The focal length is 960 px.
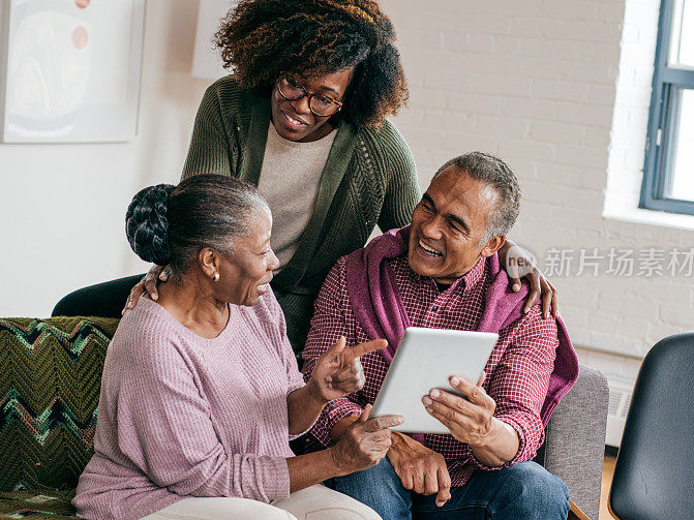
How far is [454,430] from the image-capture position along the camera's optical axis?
6.36ft

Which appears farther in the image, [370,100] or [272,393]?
[370,100]

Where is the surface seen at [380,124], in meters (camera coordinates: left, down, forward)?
(-0.08, -0.34, 2.41)

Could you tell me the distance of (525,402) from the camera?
2126 mm

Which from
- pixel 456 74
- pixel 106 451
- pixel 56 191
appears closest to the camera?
pixel 106 451

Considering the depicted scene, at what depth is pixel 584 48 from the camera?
158 inches

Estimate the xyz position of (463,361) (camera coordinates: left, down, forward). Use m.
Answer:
(-0.22, 0.19, 1.83)

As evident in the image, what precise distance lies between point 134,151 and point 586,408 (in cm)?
221

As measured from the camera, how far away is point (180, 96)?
3980mm

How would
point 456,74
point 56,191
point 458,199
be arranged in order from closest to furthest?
point 458,199 → point 56,191 → point 456,74

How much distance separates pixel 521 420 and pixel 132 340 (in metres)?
0.86

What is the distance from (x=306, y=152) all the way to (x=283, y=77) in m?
0.25

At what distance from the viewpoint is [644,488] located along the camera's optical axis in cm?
210

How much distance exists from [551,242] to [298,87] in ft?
7.35

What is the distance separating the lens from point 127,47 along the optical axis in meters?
3.63

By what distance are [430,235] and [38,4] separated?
1805 millimetres

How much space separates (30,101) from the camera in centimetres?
327

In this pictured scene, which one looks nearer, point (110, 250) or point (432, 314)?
point (432, 314)

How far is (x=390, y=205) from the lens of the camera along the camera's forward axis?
2.50m

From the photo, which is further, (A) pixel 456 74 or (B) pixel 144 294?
(A) pixel 456 74

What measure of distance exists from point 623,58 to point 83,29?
7.07 feet

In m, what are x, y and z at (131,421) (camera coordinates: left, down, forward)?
(0.40, 0.30, 1.75)

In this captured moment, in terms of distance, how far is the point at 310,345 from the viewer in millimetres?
2268
